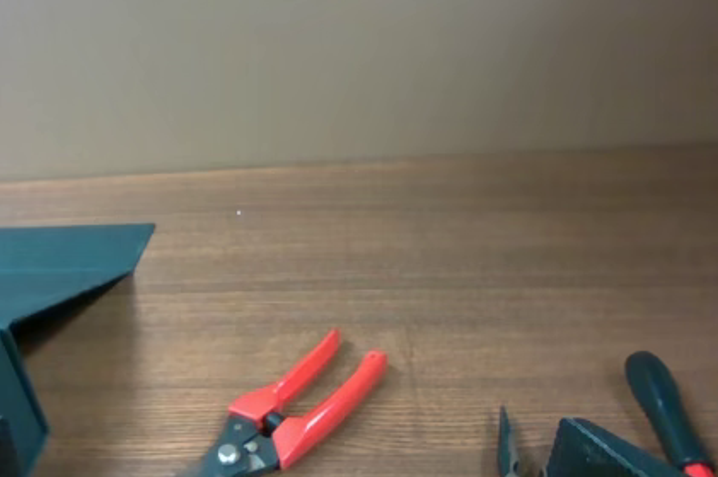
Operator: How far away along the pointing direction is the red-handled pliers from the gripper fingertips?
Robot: Approximately 153 millimeters.
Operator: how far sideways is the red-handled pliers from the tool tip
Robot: 11 millimeters left.
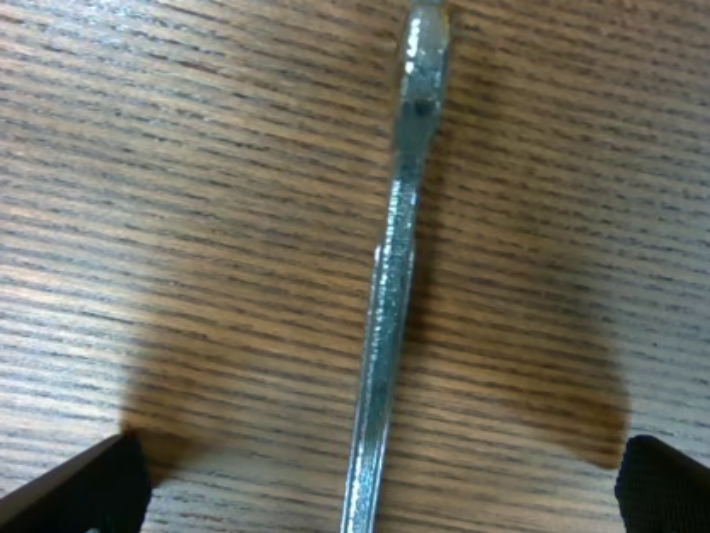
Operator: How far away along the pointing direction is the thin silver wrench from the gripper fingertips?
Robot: Approximately 8 millimeters.
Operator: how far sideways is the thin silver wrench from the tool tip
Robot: 6 millimeters right.
